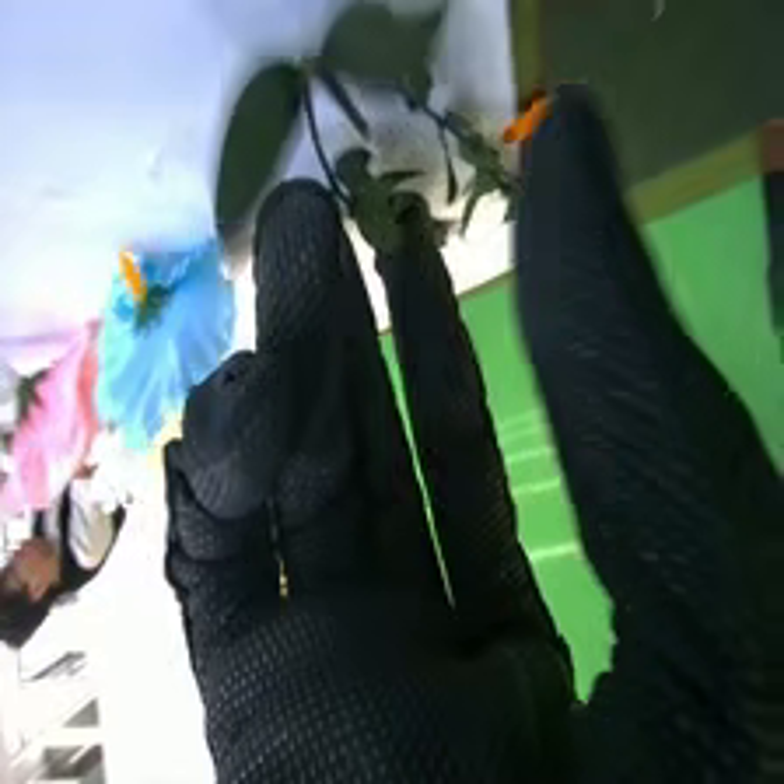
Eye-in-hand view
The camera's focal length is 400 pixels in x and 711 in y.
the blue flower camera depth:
0.112 m
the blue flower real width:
0.038 m
